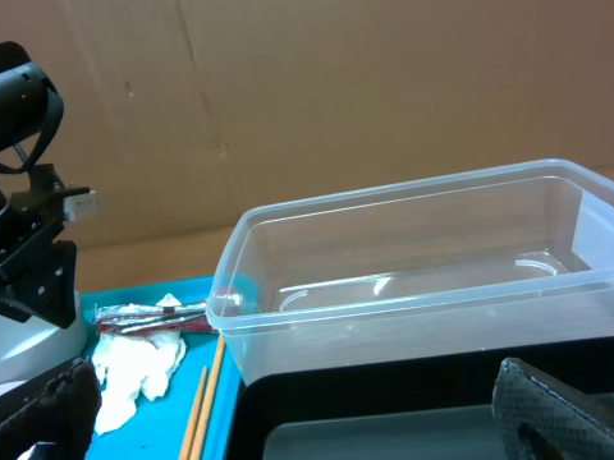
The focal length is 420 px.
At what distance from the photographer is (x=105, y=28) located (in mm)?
523

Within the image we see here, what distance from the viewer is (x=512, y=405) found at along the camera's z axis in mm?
88

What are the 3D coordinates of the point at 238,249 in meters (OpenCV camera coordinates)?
(-0.060, 0.017, 0.364)

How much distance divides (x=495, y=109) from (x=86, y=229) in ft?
2.106

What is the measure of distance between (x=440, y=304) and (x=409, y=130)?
1.217 feet

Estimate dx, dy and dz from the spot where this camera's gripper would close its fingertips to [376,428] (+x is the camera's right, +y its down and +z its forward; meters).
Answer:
(0.050, 0.101, 0.188)

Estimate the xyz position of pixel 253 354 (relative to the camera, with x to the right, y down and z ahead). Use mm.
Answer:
(-37, 87, 291)

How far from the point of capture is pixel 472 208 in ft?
1.360

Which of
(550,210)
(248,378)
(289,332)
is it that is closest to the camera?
(289,332)

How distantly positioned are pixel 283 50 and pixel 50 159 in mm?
385

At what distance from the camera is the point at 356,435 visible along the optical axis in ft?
0.920

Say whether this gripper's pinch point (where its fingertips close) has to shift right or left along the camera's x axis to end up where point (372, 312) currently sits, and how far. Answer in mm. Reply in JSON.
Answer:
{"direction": "right", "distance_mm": 44}

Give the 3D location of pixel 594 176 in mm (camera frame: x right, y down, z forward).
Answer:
(237, -44, 346)

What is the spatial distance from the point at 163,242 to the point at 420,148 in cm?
41.1

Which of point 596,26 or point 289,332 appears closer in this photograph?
point 289,332

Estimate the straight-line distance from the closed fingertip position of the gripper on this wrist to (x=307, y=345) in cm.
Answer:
19.3

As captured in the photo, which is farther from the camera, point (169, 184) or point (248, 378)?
point (169, 184)

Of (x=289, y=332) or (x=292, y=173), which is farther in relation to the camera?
(x=292, y=173)

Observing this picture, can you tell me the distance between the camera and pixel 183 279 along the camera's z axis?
0.528m

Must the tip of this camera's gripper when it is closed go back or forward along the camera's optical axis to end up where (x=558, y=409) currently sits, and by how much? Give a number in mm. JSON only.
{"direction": "back", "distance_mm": 21}

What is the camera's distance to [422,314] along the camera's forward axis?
0.873ft

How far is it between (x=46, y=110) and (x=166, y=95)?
268 millimetres

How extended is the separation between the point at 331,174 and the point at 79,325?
377mm

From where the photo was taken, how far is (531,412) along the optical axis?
0.268 feet

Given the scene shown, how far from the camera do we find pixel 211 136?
23.09 inches

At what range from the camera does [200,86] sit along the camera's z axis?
1.819 ft

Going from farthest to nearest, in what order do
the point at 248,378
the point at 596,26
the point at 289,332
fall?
the point at 596,26 → the point at 248,378 → the point at 289,332
